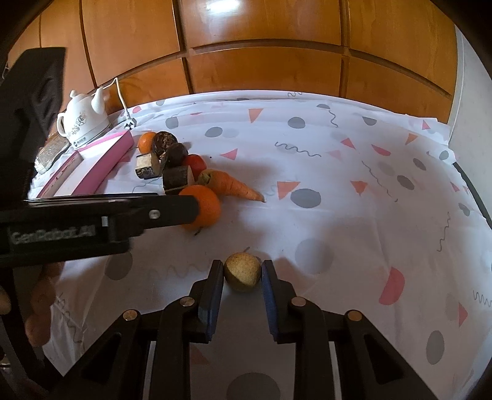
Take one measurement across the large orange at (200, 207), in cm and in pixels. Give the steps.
True size ≈ 3.4 cm
Opposite edges: (198, 185), (203, 226)
Size in the image = √((203 − 198)² + (226 − 185)²) = 41 px
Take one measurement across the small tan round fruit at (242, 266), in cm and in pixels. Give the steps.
True size ≈ 2.6 cm
Opposite edges: (242, 252), (242, 292)
Size in the image = 292 − 252 = 40 px
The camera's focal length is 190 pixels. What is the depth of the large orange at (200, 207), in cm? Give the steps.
Depth = focal length × true size ÷ size in the image = 190 × 3.4 ÷ 41 = 15.8 cm
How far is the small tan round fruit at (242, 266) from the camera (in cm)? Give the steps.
Depth = focal length × true size ÷ size in the image = 190 × 2.6 ÷ 40 = 12.3 cm
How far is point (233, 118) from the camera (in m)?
0.302
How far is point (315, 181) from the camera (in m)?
0.195
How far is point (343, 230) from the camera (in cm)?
14.8
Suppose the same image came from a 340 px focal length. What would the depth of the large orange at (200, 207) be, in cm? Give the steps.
Depth = focal length × true size ÷ size in the image = 340 × 3.4 ÷ 41 = 28.2 cm
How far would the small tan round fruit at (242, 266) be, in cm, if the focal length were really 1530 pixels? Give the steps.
Depth = focal length × true size ÷ size in the image = 1530 × 2.6 ÷ 40 = 99.5 cm
